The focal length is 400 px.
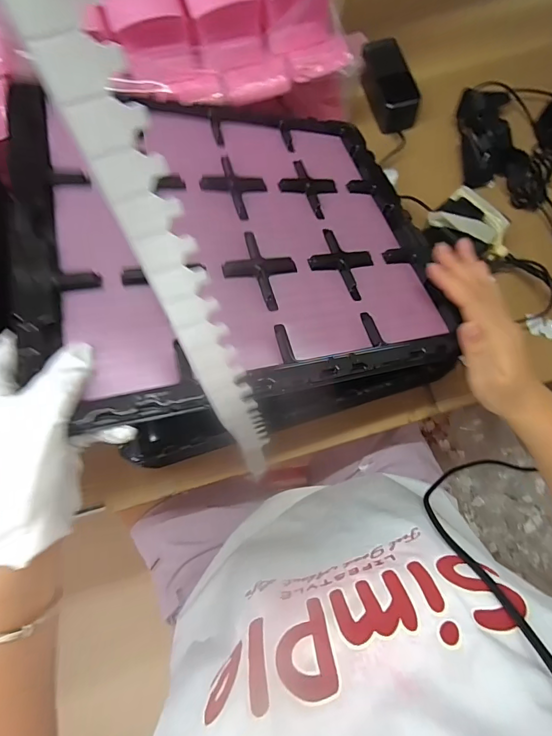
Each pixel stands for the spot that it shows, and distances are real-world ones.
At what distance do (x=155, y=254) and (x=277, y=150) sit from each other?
303 mm

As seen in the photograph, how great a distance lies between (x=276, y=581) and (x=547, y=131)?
658 millimetres

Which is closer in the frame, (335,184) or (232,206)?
(232,206)

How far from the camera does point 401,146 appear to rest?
54.1cm

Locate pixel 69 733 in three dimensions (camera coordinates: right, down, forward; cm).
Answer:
(-26.3, 46.7, 54.6)

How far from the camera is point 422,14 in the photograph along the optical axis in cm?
61.8

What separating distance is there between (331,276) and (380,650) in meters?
0.28

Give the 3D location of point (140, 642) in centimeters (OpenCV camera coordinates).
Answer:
(-20.1, 40.8, 62.6)

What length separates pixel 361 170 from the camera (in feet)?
1.48

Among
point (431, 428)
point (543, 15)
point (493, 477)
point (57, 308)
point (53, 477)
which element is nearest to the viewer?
point (53, 477)

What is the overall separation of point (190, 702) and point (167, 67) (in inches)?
23.17

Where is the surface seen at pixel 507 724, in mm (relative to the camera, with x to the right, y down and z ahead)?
(108, 166, 187)

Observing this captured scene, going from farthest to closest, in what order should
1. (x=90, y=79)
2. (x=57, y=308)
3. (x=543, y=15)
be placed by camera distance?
(x=543, y=15) → (x=57, y=308) → (x=90, y=79)

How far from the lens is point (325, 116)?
1.770 feet

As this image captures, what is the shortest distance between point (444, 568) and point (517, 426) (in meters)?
0.16

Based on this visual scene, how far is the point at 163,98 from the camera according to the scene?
0.41 m

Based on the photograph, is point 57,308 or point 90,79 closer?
point 90,79

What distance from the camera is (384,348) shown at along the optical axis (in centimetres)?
33.2

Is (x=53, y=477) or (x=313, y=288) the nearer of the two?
(x=53, y=477)

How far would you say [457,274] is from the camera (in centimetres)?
35.0

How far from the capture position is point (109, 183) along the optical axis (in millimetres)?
176

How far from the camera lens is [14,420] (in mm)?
254

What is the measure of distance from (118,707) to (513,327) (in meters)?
0.71
